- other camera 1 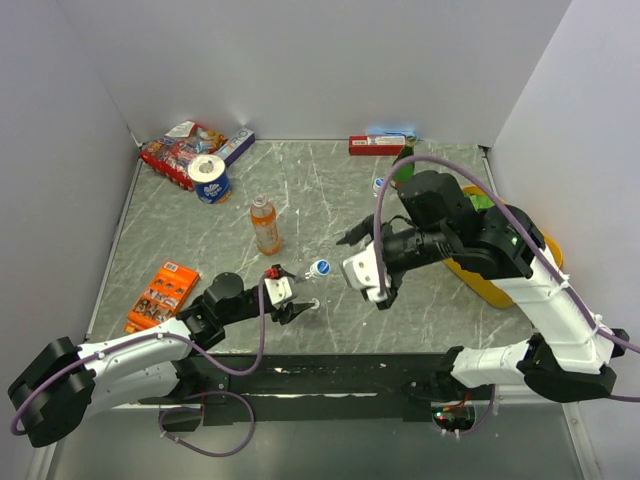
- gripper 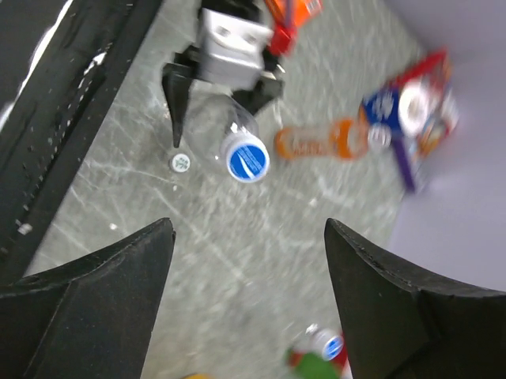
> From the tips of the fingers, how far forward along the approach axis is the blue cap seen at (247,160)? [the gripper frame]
About 68 mm.
